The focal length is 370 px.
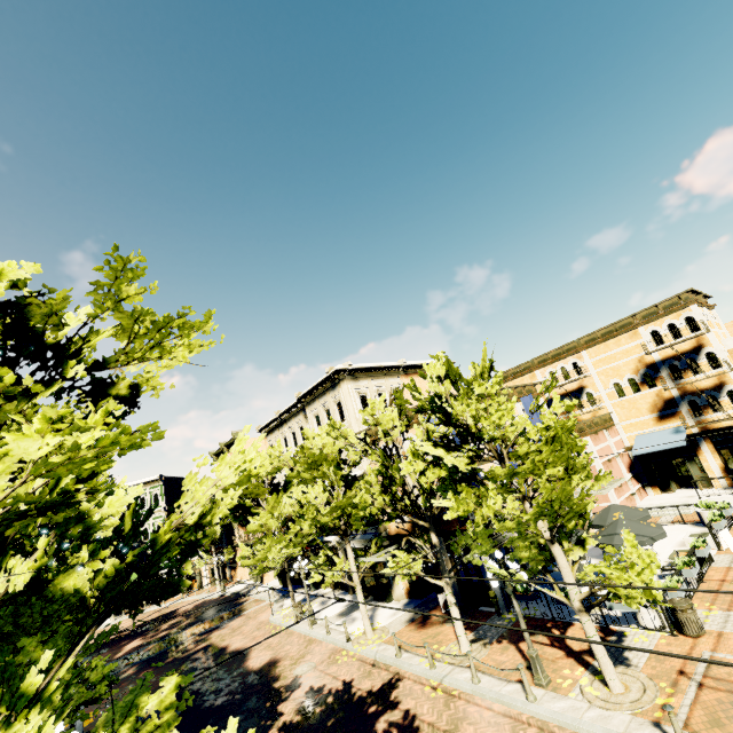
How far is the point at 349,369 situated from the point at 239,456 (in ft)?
65.5

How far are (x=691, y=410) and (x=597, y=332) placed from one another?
7575 mm

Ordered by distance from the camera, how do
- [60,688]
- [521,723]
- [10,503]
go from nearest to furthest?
[10,503] → [60,688] → [521,723]

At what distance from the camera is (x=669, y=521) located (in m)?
21.0

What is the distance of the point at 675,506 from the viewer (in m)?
20.1

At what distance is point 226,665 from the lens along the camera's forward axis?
63.3ft

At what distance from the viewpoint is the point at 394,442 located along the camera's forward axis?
15570mm

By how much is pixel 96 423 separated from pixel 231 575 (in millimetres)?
48986

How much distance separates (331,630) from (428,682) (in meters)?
8.41

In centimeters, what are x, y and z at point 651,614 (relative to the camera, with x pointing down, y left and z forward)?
(797, -914, 1177)

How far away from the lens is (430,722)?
35.6 feet

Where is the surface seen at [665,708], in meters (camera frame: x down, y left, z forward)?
(7.23, -6.33, 7.75)

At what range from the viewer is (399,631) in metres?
17.1

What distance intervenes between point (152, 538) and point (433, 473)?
8.36 m

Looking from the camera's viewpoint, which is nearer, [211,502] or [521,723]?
[521,723]

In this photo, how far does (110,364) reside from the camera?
15.0ft

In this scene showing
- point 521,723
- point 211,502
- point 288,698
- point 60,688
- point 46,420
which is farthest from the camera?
point 211,502

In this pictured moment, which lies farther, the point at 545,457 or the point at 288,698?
the point at 288,698

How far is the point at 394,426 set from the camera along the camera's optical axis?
1619 cm

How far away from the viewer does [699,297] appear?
25.2 metres

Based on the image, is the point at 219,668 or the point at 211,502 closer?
the point at 219,668

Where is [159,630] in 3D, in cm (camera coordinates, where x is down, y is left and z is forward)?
(2204, 1726, 3059)

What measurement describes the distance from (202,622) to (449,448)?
97.1 feet
